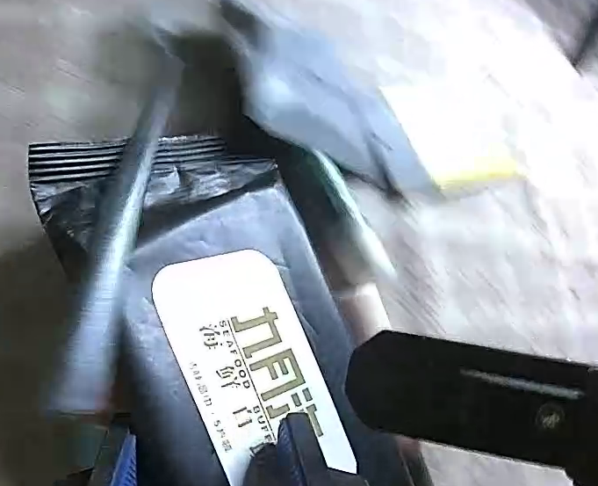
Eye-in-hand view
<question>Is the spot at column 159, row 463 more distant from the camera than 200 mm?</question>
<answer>No</answer>
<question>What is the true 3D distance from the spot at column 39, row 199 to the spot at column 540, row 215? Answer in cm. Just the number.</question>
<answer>19.6</answer>
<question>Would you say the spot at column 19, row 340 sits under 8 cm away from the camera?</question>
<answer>No</answer>
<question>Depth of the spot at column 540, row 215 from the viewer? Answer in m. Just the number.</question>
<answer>0.218</answer>
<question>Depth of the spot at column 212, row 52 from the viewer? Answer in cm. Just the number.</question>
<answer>16.1</answer>
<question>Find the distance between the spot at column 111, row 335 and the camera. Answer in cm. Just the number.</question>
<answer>10.3</answer>
